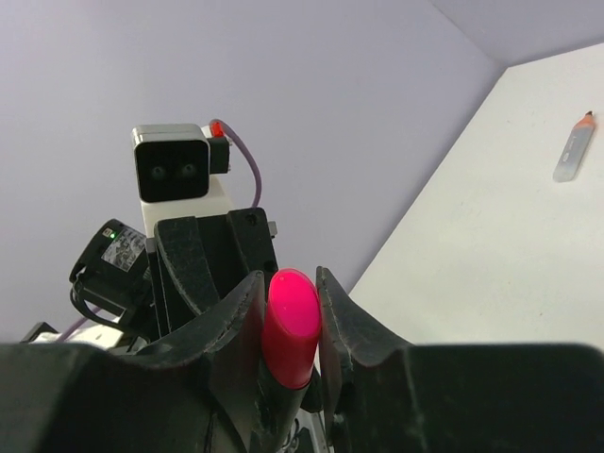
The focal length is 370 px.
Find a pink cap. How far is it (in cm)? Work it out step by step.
Position in the image: (293, 320)
Opposite edges: (283, 385), (300, 272)
Span in the image = √((300 − 283)² + (385 − 272)²) = 114 px
Actual span ≈ 3.7 cm
Distance = focal length × actual span ÷ span in the image = 370 × 3.7 ÷ 114 = 12.0 cm
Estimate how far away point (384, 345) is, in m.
0.07
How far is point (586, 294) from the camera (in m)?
0.35
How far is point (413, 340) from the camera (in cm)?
53.0
